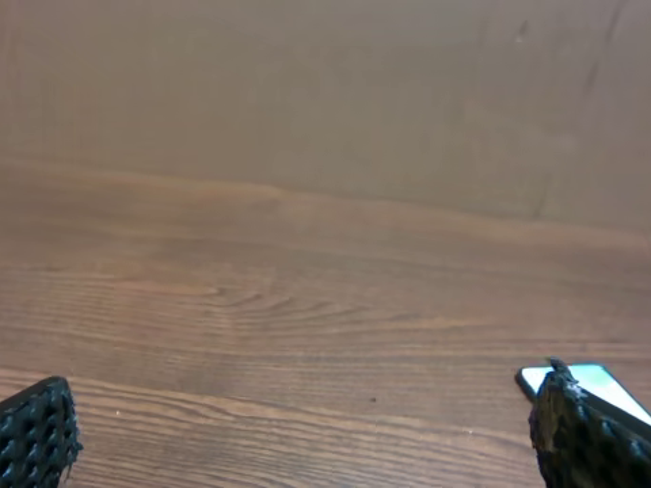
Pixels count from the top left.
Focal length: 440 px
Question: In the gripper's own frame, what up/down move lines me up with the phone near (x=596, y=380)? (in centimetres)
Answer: 16.8 cm down

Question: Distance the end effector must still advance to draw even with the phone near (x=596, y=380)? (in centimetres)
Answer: 18.4 cm

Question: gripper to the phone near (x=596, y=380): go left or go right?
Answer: right

